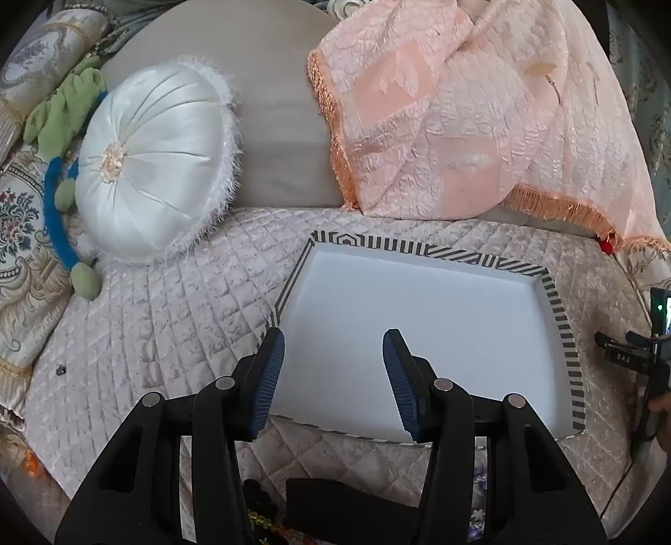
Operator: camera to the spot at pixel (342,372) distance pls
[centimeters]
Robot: approx. 23.1 cm
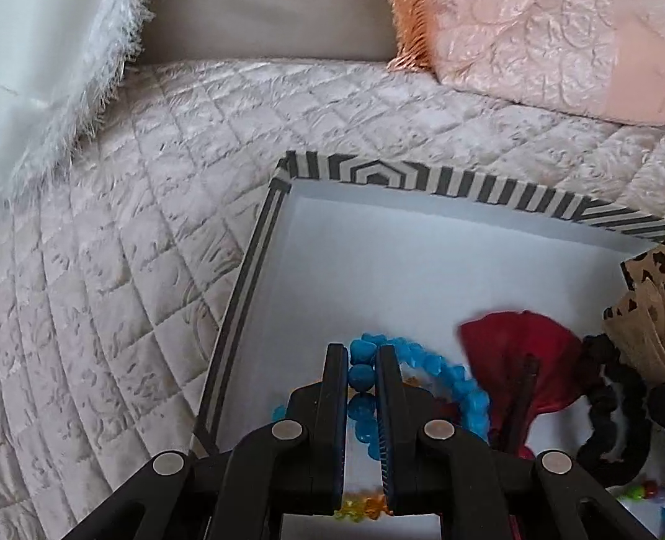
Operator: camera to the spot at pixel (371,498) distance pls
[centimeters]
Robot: approx. 13.1 cm
